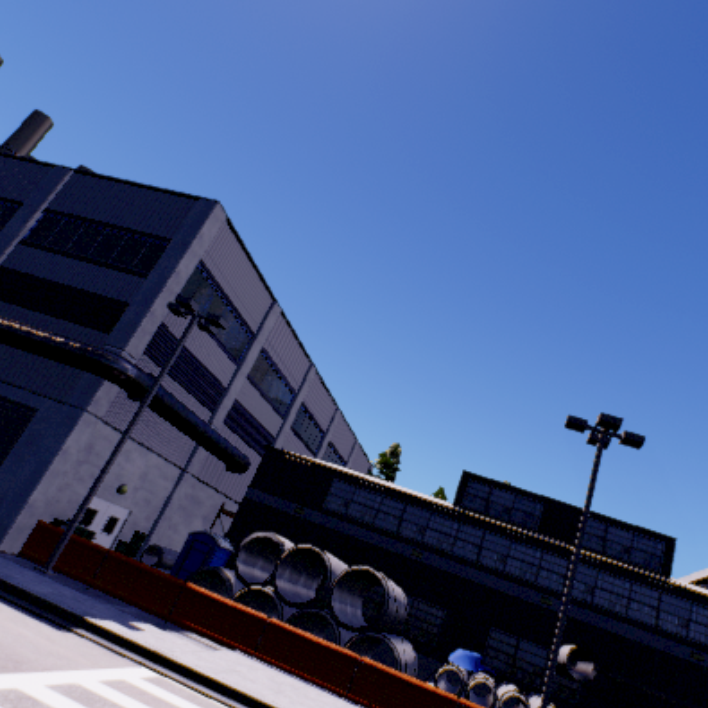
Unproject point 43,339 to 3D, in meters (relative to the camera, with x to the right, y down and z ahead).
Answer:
(-11.02, -0.55, 21.93)

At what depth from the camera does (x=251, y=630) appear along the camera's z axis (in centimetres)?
1783

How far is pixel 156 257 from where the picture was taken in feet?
81.7

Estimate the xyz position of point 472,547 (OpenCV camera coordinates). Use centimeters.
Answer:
(552, 884, 2601)

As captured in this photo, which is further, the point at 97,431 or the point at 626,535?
the point at 626,535

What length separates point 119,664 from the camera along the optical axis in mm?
12313

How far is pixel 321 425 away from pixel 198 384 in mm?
17569

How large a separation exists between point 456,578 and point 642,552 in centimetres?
970

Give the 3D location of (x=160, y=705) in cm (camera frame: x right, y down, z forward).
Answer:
(-332, 614, 1058)

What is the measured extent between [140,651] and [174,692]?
2039 millimetres

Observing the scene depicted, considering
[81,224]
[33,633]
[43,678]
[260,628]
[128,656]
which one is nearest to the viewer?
[43,678]

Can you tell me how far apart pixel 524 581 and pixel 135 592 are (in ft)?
51.3

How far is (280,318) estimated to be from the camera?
110 feet

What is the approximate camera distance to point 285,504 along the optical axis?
28589 millimetres

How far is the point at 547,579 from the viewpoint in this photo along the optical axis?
975 inches

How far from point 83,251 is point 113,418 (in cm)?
763

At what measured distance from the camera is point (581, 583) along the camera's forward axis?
24.4 m

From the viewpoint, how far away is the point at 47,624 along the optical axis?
13.4m

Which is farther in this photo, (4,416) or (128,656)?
(4,416)

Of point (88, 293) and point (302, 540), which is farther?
point (302, 540)

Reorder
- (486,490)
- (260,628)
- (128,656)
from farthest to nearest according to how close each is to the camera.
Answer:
(486,490) > (260,628) > (128,656)

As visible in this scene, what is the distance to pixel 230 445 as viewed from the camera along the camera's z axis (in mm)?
29403

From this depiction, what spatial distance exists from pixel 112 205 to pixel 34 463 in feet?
38.7
